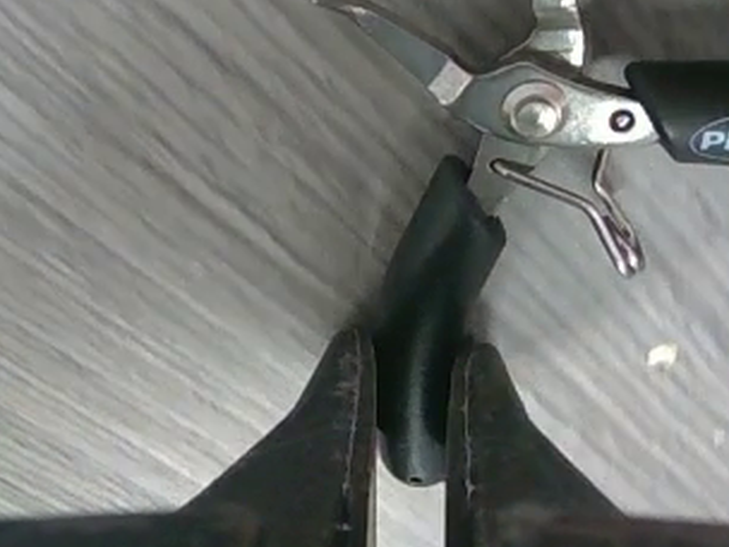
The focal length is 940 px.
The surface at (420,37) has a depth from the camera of 4 in.
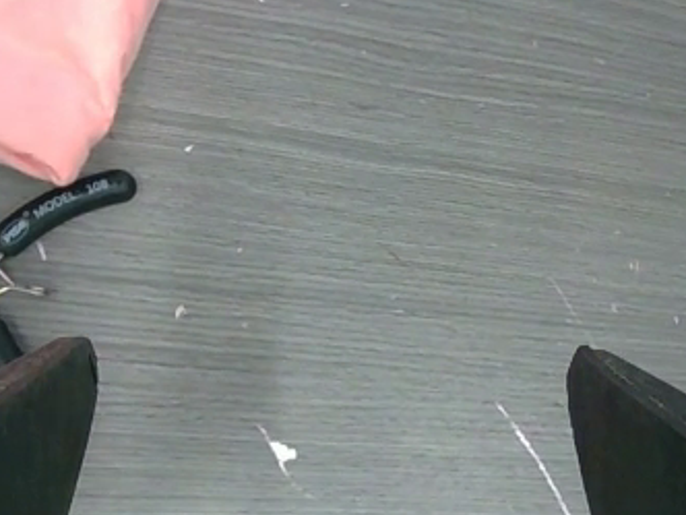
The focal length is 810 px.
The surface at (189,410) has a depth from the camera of 12 in.
